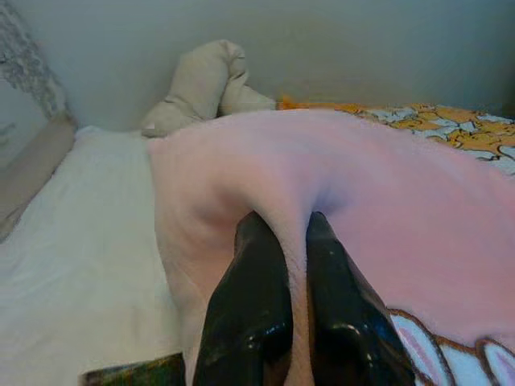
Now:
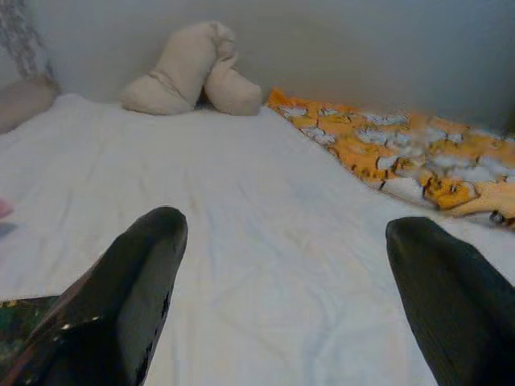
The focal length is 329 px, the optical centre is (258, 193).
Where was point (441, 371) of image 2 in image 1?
on the gripper
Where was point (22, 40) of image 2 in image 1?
[41, 83]
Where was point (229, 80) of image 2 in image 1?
[243, 96]
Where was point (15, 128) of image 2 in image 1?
[52, 172]
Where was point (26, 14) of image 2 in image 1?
[42, 57]
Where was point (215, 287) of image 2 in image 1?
hidden
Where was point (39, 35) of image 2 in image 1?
[54, 75]
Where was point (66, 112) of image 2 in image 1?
[92, 147]
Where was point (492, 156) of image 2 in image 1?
[510, 143]
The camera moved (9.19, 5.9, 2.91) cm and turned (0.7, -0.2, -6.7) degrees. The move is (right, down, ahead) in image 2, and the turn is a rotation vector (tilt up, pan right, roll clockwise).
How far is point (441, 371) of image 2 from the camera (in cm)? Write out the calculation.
Same point in image 1: it moves with the camera, so can't triangulate
Depth ≈ 7.4 cm
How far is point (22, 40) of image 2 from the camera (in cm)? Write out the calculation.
Same point in image 1: (41, 83)
Lens distortion: small
With the camera's turn undone = (41, 83) rotated by (-0.7, 0.2, 6.7) degrees = (58, 63)
Disparity in x = 58 - 22 = 36 px
Pixels from centre = 58 - 258 = -200 px
Depth = (focal length · move right - pixels from centre · move ahead) / disparity = (329 · 9.19 - (-200) · 2.91) / 36 = (3023.51 - (-582)) / 36 = 3605.51 / 36 = 100.2 cm
